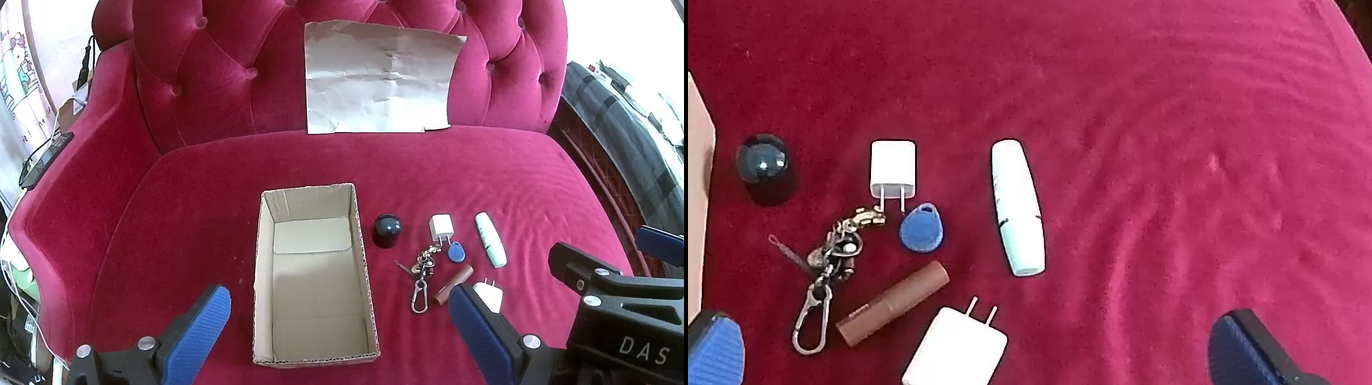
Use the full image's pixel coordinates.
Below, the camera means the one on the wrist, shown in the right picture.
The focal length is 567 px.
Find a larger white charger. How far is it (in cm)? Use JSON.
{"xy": [955, 360], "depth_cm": 29.0}
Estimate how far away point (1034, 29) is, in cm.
45.0
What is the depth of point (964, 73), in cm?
42.0
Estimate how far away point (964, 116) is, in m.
0.401
